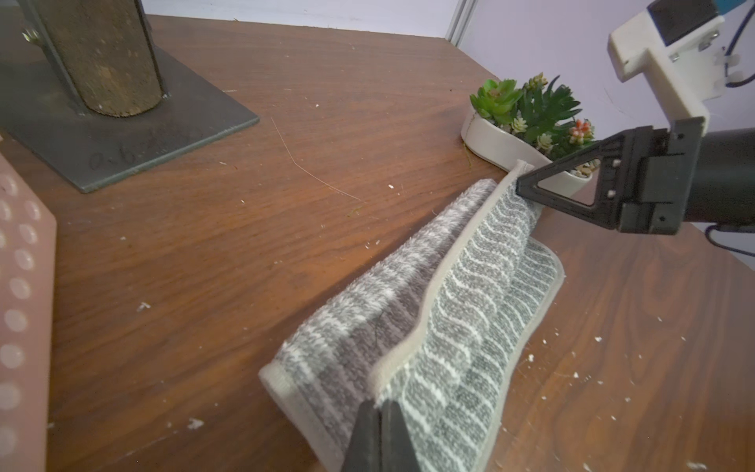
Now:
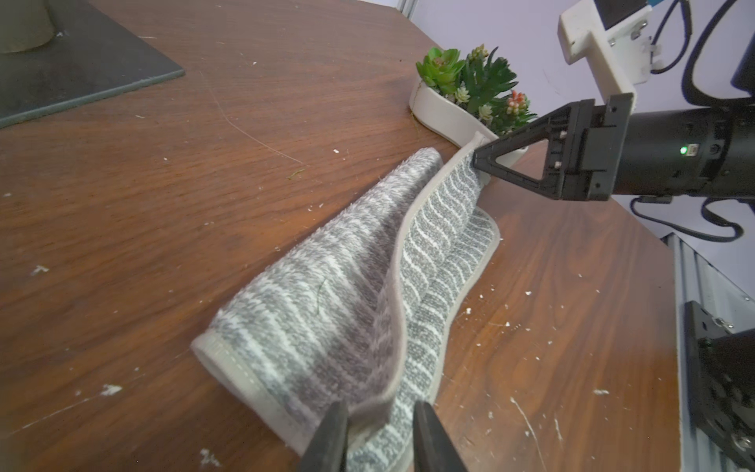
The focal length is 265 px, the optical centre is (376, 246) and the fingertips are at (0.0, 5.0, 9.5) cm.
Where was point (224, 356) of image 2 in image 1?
[285, 388]
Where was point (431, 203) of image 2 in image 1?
[480, 234]
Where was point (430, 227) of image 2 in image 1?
[483, 261]
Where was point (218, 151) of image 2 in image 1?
[286, 192]
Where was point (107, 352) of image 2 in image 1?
[193, 386]
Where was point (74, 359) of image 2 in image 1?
[167, 391]
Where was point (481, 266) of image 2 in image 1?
[543, 308]
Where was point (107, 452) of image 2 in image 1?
out of view
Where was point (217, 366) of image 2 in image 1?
[279, 398]
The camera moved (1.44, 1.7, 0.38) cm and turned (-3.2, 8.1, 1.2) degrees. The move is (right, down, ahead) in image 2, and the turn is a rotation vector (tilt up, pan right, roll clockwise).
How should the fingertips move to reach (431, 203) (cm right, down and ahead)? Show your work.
Same point in image 1: (480, 234)
Lens distortion: small, but non-square pixels can throw off triangulation
Depth by eye ≈ 22.5 cm
Right of the camera ≈ 4.6 cm
Down from the camera ≈ -3.4 cm
From the fingertips = (right, down, depth) - fingertips = (4.6, -3.4, 22.5) - (0.0, 5.0, 9.5) = (4.6, -8.4, 13.0) cm
Between the fingers? no
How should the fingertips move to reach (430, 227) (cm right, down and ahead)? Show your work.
Same point in image 1: (483, 261)
Lens distortion: small, but non-square pixels can throw off triangulation
Depth by eye ≈ 21.7 cm
Right of the camera ≈ 4.4 cm
Down from the camera ≈ -1.4 cm
From the fingertips = (right, down, depth) - fingertips = (4.4, -1.4, 21.7) - (0.0, 5.0, 9.5) = (4.4, -6.4, 12.2) cm
Between the fingers? no
